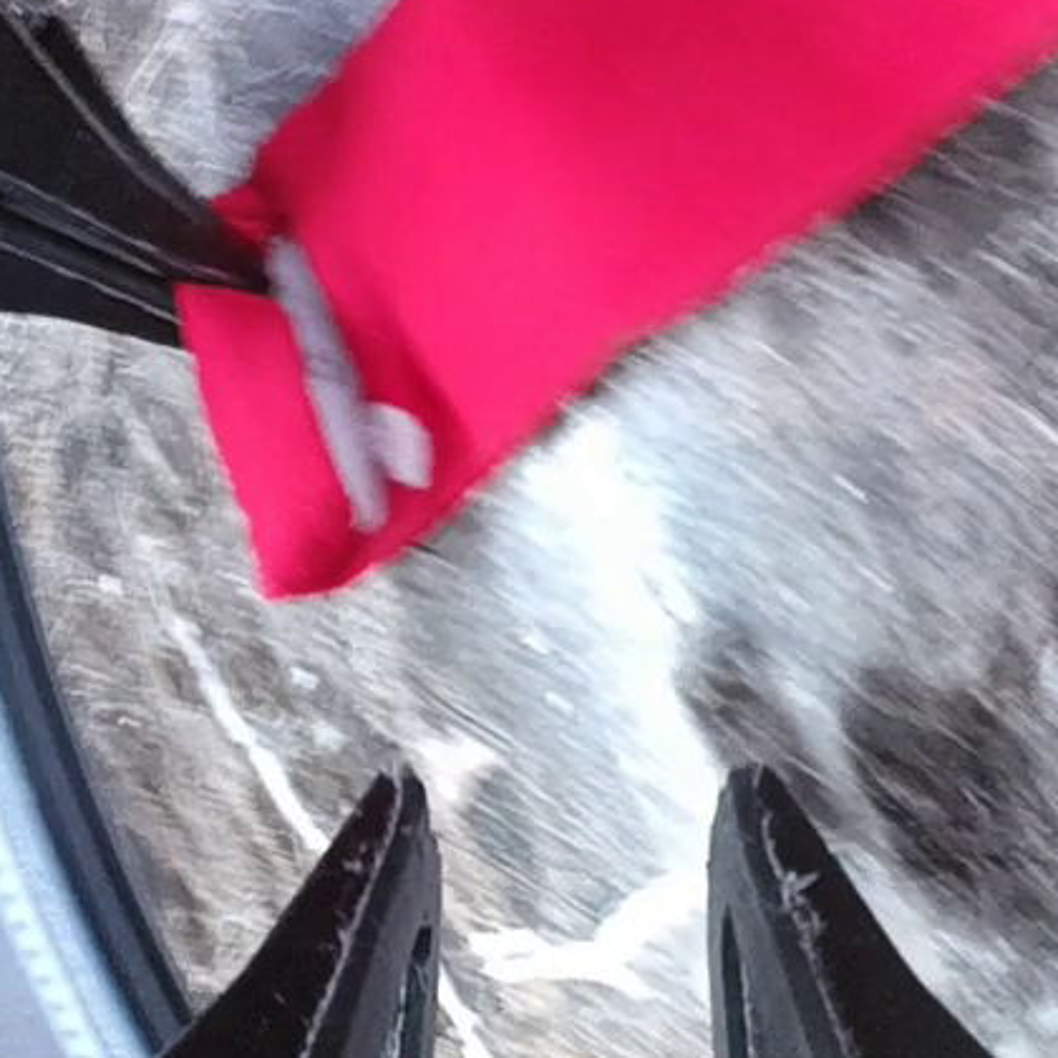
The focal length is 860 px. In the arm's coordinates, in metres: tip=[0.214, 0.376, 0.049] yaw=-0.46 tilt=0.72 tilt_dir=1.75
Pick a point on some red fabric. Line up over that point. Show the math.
Red fabric: pixel (613, 96)
Going straight down, the gripper lands at: (711, 715)
Gap right in the picture ~ -0.010 m
Gap up in the picture ~ 0.082 m
Picture right, in the arm's axes = (cos(yaw), sin(yaw)) = (cos(-0.46), sin(-0.46)) = (0.896, -0.444)
Picture up, in the arm's axes = (-sin(yaw), cos(yaw)) = (0.444, 0.896)
Move = gap right * picture right + gap up * picture up = -0.010 * (0.896, -0.444) + 0.082 * (0.444, 0.896) = (0.027, 0.078) m
Goal = tip + move = (0.214, 0.376) + (0.027, 0.078) = (0.241, 0.454) m
Length of the move = sqrt(0.027**2 + 0.078**2) = 0.083 m
Lined up to begin with (within 0.02 m)? 0.083 >= 0.02, so no
